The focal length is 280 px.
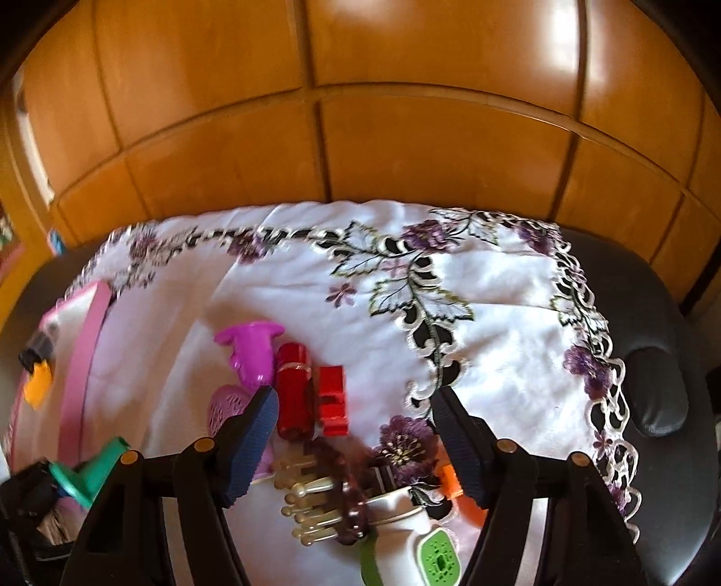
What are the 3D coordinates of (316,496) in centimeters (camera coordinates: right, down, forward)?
(-1.8, 8.6, 11.1)

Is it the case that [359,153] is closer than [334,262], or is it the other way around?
[334,262]

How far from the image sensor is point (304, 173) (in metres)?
0.38

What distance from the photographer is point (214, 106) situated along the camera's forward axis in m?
0.28

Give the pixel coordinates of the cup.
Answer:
(95, 473)

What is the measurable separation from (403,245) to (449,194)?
17.1cm

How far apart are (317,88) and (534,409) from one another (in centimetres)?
43.0

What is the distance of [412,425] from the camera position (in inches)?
6.95

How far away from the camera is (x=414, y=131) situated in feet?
1.02

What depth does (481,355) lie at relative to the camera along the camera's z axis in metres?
0.21

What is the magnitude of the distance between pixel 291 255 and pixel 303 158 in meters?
0.18

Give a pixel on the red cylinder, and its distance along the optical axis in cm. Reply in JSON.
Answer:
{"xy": [295, 392], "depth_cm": 17.8}

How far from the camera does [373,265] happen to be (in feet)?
0.91

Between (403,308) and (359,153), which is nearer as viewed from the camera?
(403,308)

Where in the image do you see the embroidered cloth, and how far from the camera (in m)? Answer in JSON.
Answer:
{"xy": [451, 280], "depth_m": 0.259}

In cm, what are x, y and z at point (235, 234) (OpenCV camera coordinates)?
(-15.7, -10.6, 32.9)

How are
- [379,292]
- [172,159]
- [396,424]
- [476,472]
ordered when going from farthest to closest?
[172,159] > [379,292] > [396,424] > [476,472]

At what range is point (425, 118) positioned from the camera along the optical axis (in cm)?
29.5

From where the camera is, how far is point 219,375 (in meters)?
0.21

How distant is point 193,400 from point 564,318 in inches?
13.81
